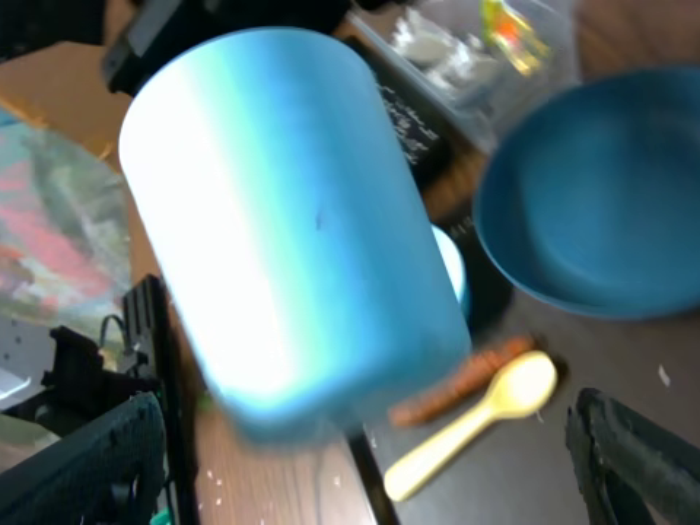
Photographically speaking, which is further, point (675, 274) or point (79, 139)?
point (79, 139)

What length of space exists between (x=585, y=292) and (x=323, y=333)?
0.309 meters

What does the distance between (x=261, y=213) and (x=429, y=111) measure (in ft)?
1.461

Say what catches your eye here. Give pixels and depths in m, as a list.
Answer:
- dark blue round plate [639, 190]: 0.361 m

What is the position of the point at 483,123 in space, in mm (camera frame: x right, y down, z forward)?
(117, -122, 413)

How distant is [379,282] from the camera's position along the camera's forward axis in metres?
0.105

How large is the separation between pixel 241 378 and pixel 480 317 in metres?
0.319

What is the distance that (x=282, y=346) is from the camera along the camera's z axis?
100 mm

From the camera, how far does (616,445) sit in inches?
3.07

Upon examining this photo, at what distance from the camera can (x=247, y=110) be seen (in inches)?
4.28

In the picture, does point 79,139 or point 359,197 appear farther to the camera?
point 79,139

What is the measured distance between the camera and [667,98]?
1.144ft

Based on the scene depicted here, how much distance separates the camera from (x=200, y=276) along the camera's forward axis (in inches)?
4.31

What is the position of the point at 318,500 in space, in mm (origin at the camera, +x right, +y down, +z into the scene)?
(-27, 205, 406)

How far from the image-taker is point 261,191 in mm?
106

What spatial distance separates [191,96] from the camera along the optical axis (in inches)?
4.36

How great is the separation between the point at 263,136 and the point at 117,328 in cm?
58.3

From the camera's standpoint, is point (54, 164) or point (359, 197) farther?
point (54, 164)
